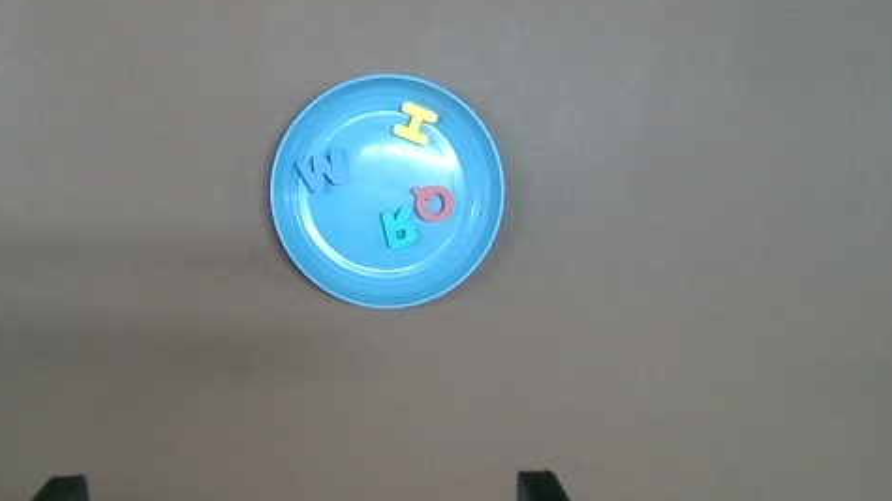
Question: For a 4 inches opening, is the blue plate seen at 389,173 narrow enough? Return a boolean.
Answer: false

